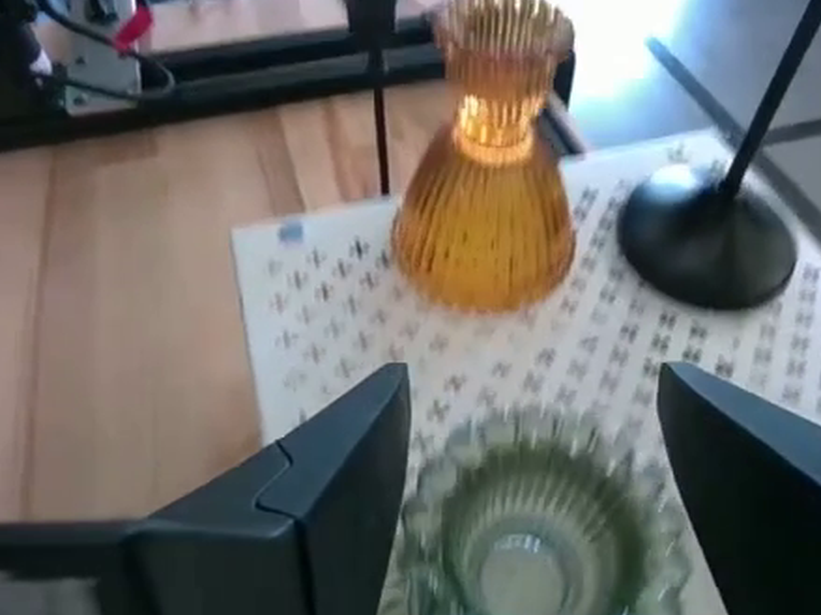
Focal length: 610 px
Prompt: Relative to my fingertips, how far to the side is the amber candle stick holder located at [483, 223]?
Response: Left by 1.4 centimeters.

Prompt: How far in front of the tool tip does the amber candle stick holder located at [483, 223] sit along the tool axis, ignoring sideways offset?
Response: 9.7 centimeters.

Prompt: Which side would I find the black holder located at [707, 245] on relative to my fingers, left or right?
Response: Right.

Prompt: Forward distance along the approach axis, fingertips to the black holder located at [707, 245]?
Response: 11.5 centimeters.

